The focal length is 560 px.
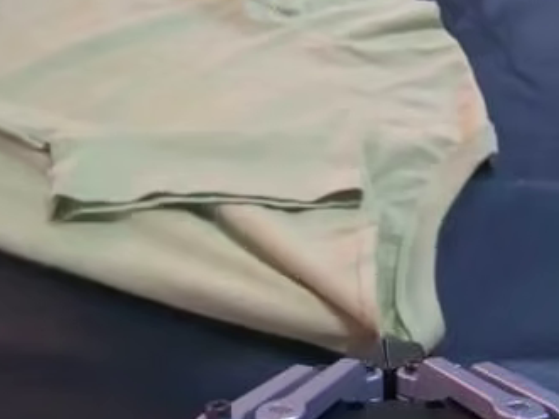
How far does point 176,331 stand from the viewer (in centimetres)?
26.8

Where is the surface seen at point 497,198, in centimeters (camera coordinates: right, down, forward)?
(12.3, -0.6, 30.2)

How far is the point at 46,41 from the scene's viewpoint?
1.570 ft

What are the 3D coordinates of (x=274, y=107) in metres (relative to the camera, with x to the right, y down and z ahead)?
(-0.002, -0.068, 0.374)

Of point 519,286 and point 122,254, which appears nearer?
point 519,286

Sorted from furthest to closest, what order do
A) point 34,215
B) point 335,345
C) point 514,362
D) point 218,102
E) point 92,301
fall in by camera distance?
point 218,102 → point 34,215 → point 92,301 → point 335,345 → point 514,362

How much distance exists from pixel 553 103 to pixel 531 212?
0.112m

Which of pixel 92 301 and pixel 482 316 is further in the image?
pixel 92 301

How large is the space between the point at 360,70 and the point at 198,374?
0.791 ft

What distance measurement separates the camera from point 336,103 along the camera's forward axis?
1.192 ft

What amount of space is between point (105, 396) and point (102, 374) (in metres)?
0.011

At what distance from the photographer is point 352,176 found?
295 millimetres

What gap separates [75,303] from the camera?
0.287 m

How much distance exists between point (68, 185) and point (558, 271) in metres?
0.263

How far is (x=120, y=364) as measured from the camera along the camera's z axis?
0.259m

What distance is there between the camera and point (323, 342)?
0.854 feet

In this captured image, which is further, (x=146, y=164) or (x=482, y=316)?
(x=146, y=164)

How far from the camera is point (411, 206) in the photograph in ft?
0.950

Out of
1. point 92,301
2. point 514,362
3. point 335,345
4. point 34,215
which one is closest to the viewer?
point 514,362

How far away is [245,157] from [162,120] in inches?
3.11

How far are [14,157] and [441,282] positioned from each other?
0.269 m

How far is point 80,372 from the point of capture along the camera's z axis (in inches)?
10.22

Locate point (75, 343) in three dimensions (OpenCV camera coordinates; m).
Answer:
(-0.093, 0.062, 0.271)
